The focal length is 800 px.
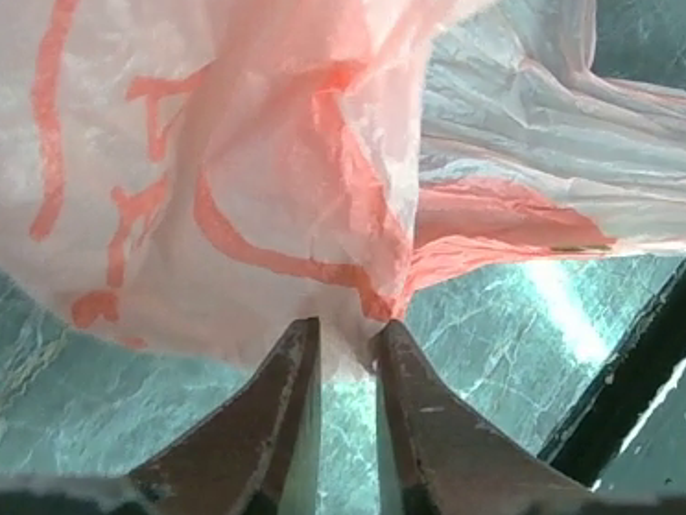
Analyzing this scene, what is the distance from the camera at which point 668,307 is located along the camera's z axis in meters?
0.279

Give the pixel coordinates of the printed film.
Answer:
[117, 32]

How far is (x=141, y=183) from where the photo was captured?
0.149 m

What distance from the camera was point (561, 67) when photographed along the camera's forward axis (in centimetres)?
19.7

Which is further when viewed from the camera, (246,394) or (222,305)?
(222,305)

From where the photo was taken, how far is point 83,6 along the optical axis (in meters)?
0.138

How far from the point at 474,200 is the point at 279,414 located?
110mm

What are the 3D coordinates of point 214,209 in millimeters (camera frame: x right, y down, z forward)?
(-23, -9, 145)

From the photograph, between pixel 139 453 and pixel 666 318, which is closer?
pixel 139 453

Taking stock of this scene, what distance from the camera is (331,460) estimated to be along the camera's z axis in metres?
0.198

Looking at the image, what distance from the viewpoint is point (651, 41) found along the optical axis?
231mm

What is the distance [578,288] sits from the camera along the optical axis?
23.8cm

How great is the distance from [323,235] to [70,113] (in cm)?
5.0

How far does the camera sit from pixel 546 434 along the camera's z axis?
0.246m

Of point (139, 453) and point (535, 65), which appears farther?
point (535, 65)

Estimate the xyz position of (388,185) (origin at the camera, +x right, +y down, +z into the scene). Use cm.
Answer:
(0.7, -1.2, 12.9)

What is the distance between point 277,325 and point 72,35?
63 millimetres

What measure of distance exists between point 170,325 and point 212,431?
7.0 centimetres
